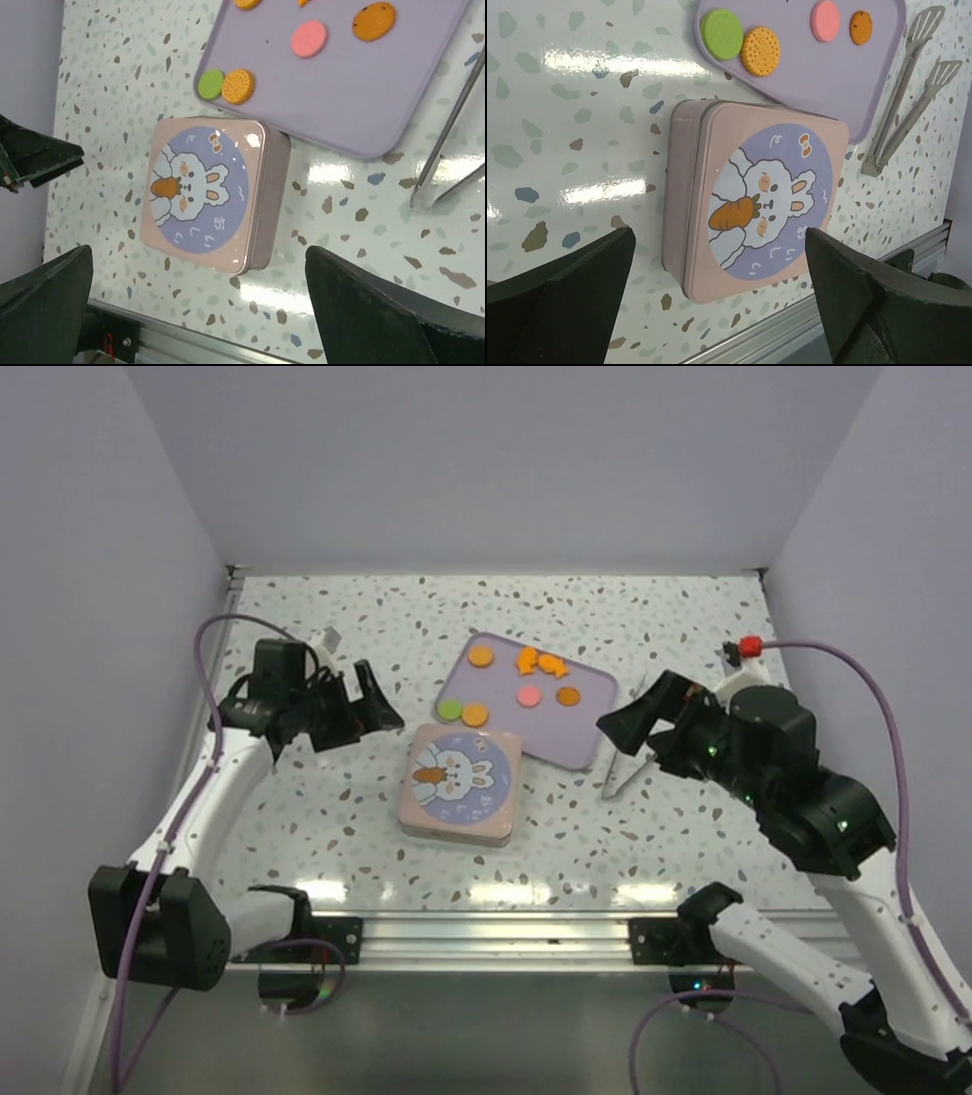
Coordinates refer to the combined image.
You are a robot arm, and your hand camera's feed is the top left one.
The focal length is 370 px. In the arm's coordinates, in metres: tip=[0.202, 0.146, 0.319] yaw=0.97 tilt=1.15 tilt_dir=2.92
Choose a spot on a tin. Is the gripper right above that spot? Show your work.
Tin: at (208, 191)
Spot straight below the gripper: (387, 258)
Gap right in the picture: about -0.184 m
Gap up in the picture: about 0.085 m
Picture right, in the arm's axes = (cos(yaw), sin(yaw)) = (cos(0.97), sin(0.97)) = (0.565, 0.825)
Picture up, in the arm's axes = (-sin(yaw), cos(yaw)) = (-0.825, 0.565)
Move = gap right * picture right + gap up * picture up = -0.184 * (0.565, 0.825) + 0.085 * (-0.825, 0.565) = (-0.174, -0.104) m
Target = tip + move = (0.202, 0.146) + (-0.174, -0.104) = (0.028, 0.042) m
Distance to move = sqrt((-0.174)^2 + (-0.104)^2) = 0.203 m
Lined up (within 0.02 m)? 0.203 >= 0.02, so no
